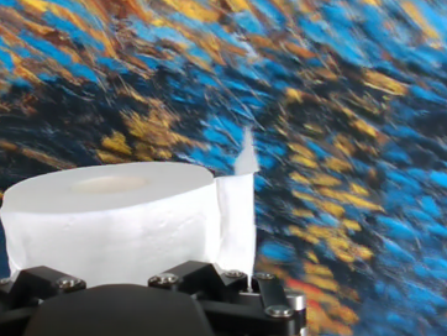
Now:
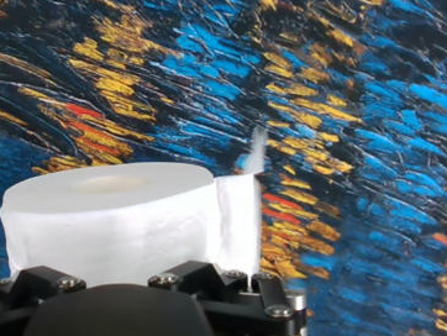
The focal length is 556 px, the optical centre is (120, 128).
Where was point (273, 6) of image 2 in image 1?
[298, 98]
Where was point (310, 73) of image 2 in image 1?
[334, 163]
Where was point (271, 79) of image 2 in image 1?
[296, 170]
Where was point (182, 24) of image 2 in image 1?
[209, 116]
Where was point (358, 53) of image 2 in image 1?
[381, 143]
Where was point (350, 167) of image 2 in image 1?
[371, 254]
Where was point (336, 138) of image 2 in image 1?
[358, 227]
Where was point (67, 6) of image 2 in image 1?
[96, 102]
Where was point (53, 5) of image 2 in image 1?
[83, 101]
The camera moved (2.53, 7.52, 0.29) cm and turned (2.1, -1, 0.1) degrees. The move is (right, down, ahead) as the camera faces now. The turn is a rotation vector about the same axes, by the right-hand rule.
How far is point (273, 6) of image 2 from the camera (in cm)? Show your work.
Match in image 1: (298, 98)
Lens distortion: small
Corrected for the turn = (298, 98) rotated by (-2.1, 1, -0.1) degrees = (308, 118)
Shift in y = 118 - 6 = 112 px
Pixels from centre = 118 - 128 = -10 px
Depth = (focal length · move down - pixels from centre · move ahead) / shift = (556 · 7.52 - (-10) · 0.29) / 112 = (4181.12 - (-2.9)) / 112 = 4184.02 / 112 = 37.4 cm
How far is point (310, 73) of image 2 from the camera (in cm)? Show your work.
Match in image 1: (334, 163)
Lens distortion: small
Corrected for the turn = (334, 163) rotated by (-2.1, 1, -0.1) degrees = (346, 183)
Shift in y = 183 - 73 = 110 px
Pixels from centre = 183 - 128 = 55 px
Depth = (focal length · move down - pixels from centre · move ahead) / shift = (556 · 7.52 - 55 · 0.29) / 110 = (4181.12 - 15.95) / 110 = 4165.17 / 110 = 37.9 cm
